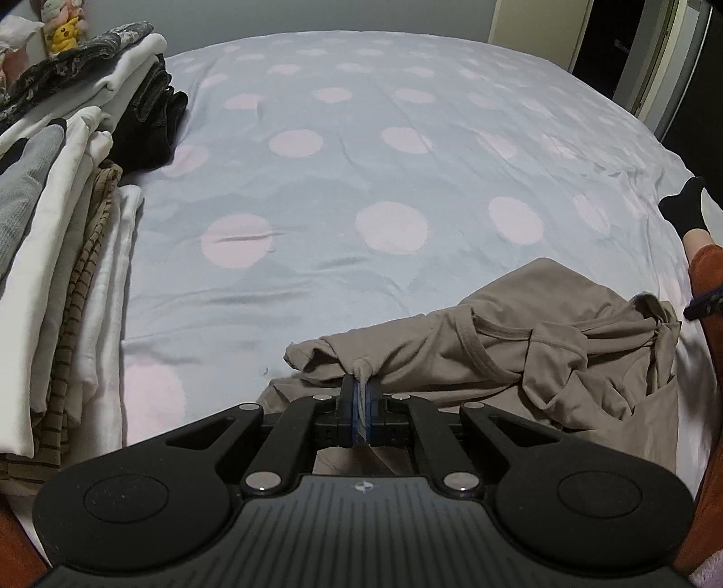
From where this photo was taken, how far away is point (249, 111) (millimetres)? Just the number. 458
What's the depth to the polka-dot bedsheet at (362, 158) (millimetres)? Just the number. 393
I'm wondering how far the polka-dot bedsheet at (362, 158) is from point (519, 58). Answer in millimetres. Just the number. 1092
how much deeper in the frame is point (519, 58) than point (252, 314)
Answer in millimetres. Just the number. 660
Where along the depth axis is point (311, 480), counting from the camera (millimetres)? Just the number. 61
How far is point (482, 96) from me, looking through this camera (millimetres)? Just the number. 573
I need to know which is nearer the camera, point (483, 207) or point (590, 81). point (483, 207)
